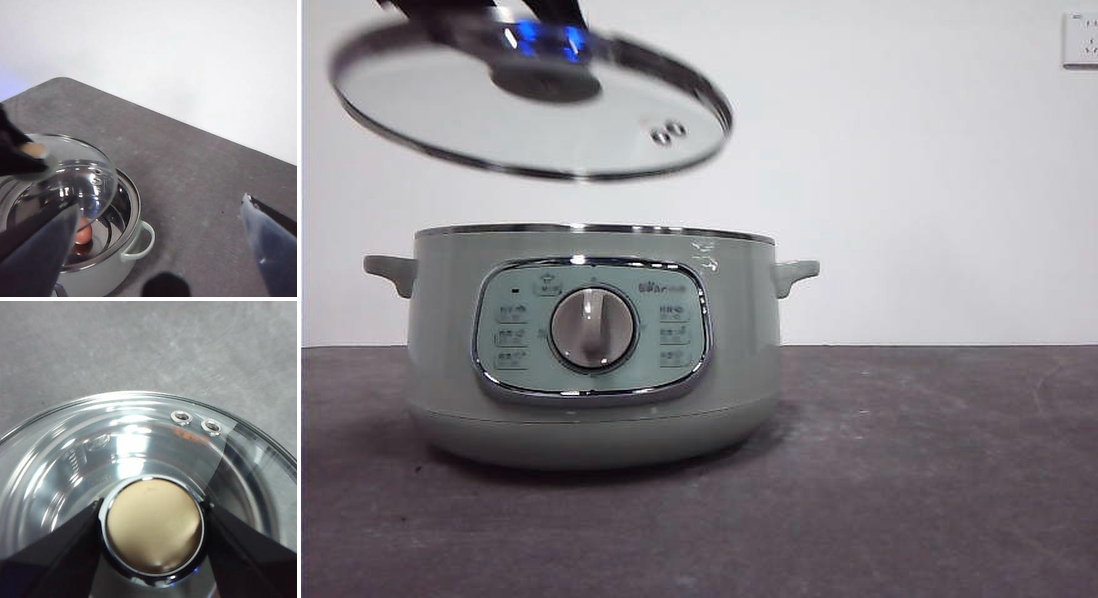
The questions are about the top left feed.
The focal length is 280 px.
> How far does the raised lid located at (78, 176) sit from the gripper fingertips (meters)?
About 0.439 meters.
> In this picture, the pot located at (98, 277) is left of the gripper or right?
Left, judging by the image.
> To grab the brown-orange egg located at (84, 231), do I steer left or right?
That's left.
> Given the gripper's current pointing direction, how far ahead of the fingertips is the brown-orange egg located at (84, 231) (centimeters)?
Estimated 31.7 centimeters.
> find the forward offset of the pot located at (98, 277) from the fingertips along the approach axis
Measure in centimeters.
Around 20.9 centimeters to go.
